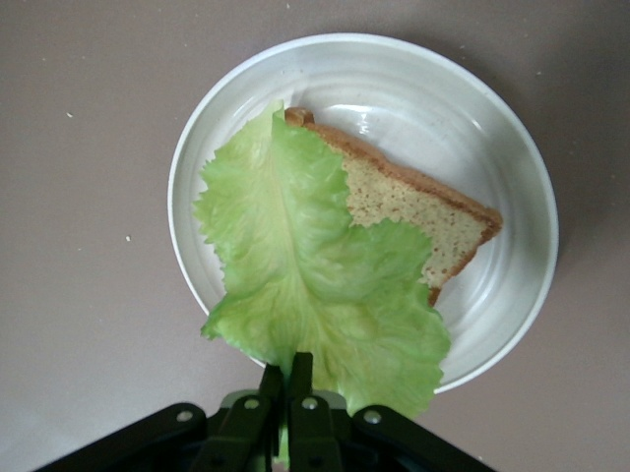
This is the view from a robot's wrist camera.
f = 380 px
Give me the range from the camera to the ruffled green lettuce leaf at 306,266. Looks like 14.7 centimetres.
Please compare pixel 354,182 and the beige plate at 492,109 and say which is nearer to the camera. Should be the beige plate at 492,109.
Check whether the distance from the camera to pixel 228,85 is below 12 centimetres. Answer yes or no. No
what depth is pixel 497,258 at Its depth is about 18.5 centimetres.
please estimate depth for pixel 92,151 Close to 25.2 centimetres.
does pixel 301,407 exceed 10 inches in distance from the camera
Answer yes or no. No
